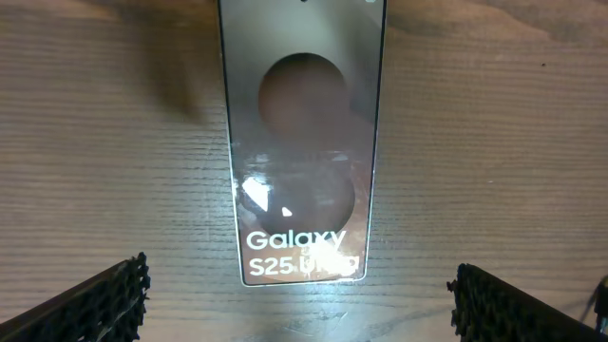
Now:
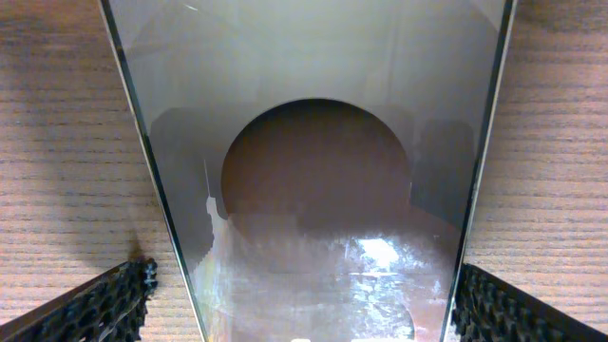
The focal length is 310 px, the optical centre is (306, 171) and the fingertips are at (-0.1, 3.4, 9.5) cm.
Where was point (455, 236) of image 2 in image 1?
[371, 129]
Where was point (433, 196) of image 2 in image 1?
[359, 104]
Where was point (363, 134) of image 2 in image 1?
[326, 70]
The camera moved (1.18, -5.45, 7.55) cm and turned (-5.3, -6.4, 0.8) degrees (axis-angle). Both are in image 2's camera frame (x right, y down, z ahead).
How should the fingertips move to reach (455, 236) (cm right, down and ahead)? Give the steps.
Same point in image 1: (371, 129)
Lens distortion: small
Corrected for the turn = (371, 129) rotated by (5.3, 6.4, -0.8) degrees = (409, 96)
Disparity in y = 96 − 236 = -140 px
Pixels from centre = 96 − 171 = -75 px
Depth = (focal length × move down − pixels from centre × move ahead) ÷ disparity = (310 × (-5.45) − (-75) × 7.55) ÷ (-140) = (-1689.5 − (-566.25)) ÷ (-140) = -1123.25 ÷ (-140) = 8.0 cm
Right of the camera = (x − centre x) × depth ÷ focal length = (455 − 306) × 8.0 ÷ 310 = 3.8 cm
Down from the camera = (y − centre y) × depth ÷ focal length = (236 − 171) × 8.0 ÷ 310 = 1.7 cm
Offset = (right, down, depth) − fingertips = (3.8, 1.7, 8.0) − (-0.1, 3.4, 9.5) = (3.9, -1.7, -1.5) cm
Would the fingertips close on that exact spot? no
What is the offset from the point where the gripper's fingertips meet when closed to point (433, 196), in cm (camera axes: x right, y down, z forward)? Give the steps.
Same point in image 1: (359, 104)
Lens distortion: small
Corrected for the turn = (359, 104) rotated by (5.3, 6.4, -0.8) degrees = (396, 70)
Disparity in y = 70 − 196 = -126 px
Pixels from centre = 70 − 171 = -101 px
Depth = (focal length × move down − pixels from centre × move ahead) ÷ disparity = (310 × (-5.45) − (-101) × 7.55) ÷ (-126) = (-1689.5 − (-762.55)) ÷ (-126) = -926.95 ÷ (-126) = 7.4 cm
Right of the camera = (x − centre x) × depth ÷ focal length = (433 − 306) × 7.4 ÷ 310 = 3.0 cm
Down from the camera = (y − centre y) × depth ÷ focal length = (196 − 171) × 7.4 ÷ 310 = 0.6 cm
Offset = (right, down, depth) − fingertips = (3.0, 0.6, 7.4) − (-0.1, 3.4, 9.5) = (3.1, -2.8, -2.1) cm
Would the fingertips close on that exact spot? no
